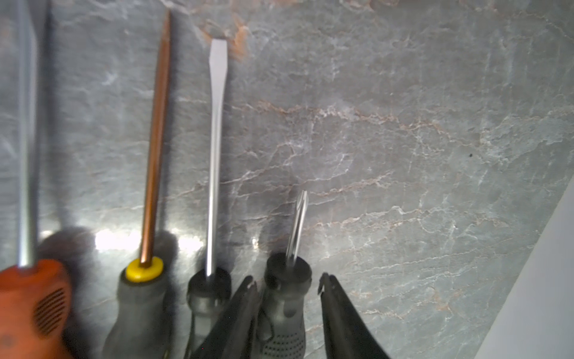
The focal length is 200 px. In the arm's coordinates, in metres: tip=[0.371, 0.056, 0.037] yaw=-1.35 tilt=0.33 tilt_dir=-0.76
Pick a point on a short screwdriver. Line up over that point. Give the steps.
Short screwdriver: at (284, 307)
Where the gripper would land: (287, 286)
Offset right in the picture ≈ -0.002 m
Offset up in the picture ≈ -0.010 m
Picture right, in the arm's axes = (cos(yaw), sin(yaw)) = (cos(-1.35), sin(-1.35)) = (0.219, -0.976)
Picture up, in the arm's axes = (-sin(yaw), cos(yaw)) = (0.976, 0.219)
Move = offset right × picture right + offset up × picture up = -0.002 × (0.219, -0.976) + (-0.010) × (0.976, 0.219) = (-0.010, 0.000) m
Goal = tip + move = (0.371, 0.056) + (-0.010, 0.000) = (0.361, 0.056) m
Distance to move = √((-0.010)² + 0.000²) = 0.010 m
Lined up before the move (within 0.02 m)? 0.010 < 0.02, so yes
